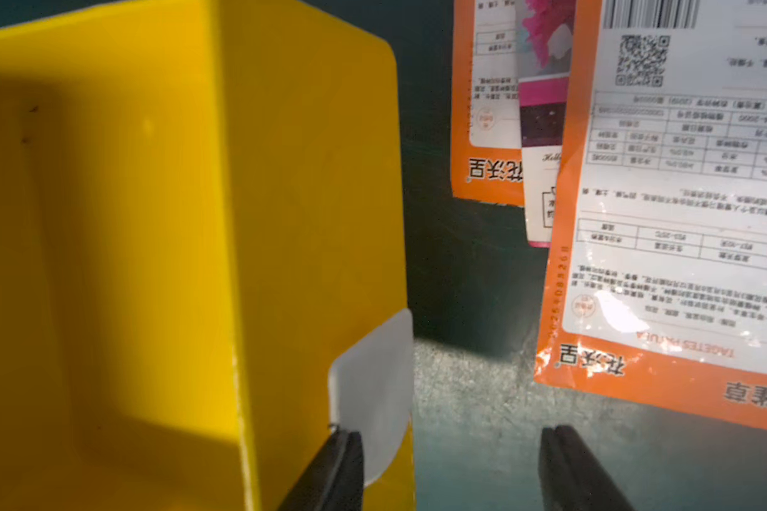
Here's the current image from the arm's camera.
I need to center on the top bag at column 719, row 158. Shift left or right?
Right
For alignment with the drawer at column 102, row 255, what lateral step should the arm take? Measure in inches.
6 in left
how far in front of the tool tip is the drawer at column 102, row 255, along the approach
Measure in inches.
4 in
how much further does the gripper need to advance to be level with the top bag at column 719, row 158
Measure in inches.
4 in
